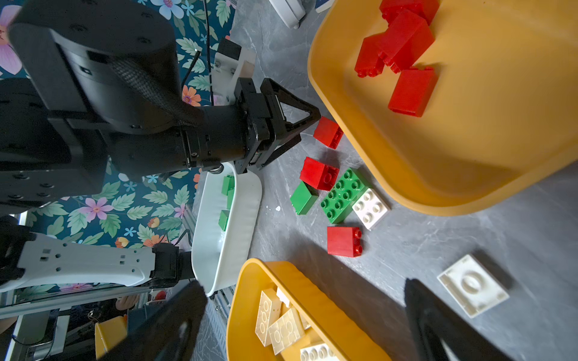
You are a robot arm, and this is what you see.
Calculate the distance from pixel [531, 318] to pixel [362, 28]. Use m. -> About 0.308 m.
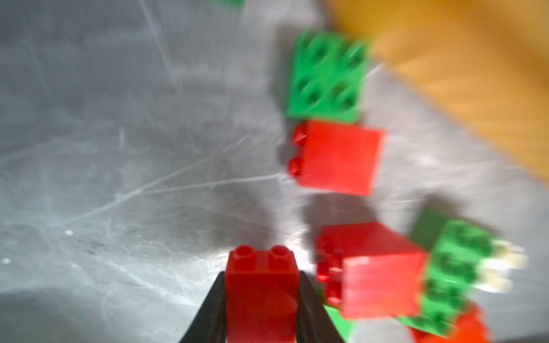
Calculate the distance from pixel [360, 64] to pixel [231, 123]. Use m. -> About 0.065 m.
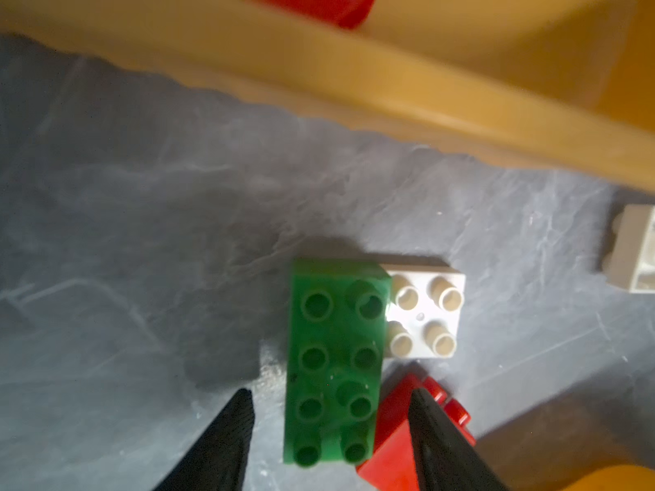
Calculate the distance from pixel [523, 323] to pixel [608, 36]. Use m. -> About 0.103 m.
